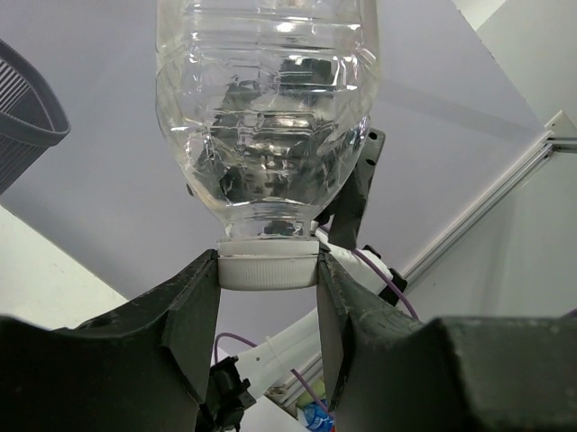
Q1. Is the white cap @ <263, 265> wider than a width of 0.3 inches?
A1. yes

Q2. What is the camera-frame offset (left/right, up/down, forward/back) of the bottle @ <267, 83> relative to the white cap @ <263, 265>?
A2. 0.1 inches to the right, 2.2 inches up, 0.9 inches back

